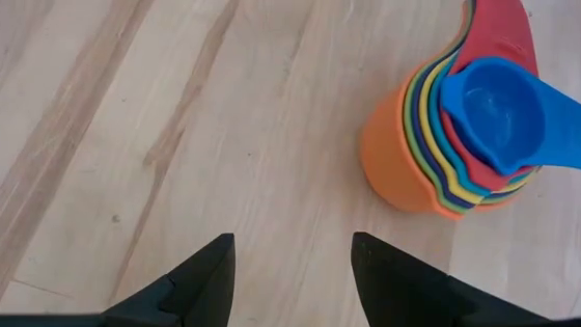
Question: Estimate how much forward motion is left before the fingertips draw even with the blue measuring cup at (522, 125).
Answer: About 5.8 centimetres

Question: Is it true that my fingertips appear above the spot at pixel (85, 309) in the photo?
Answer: Yes

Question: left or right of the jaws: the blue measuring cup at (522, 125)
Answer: Right

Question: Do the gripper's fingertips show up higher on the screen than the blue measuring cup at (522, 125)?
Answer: No

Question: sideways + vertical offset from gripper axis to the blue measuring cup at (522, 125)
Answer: Right: 11.1 centimetres / up: 3.0 centimetres

